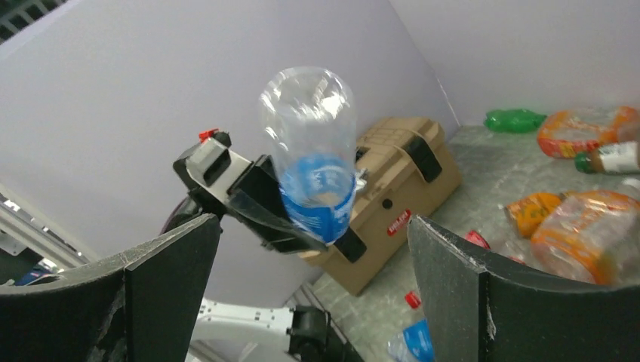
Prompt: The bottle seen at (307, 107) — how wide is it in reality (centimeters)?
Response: 6.2

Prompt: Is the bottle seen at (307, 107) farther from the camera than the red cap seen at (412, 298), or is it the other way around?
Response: red cap

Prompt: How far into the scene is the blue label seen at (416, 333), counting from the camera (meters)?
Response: 0.566

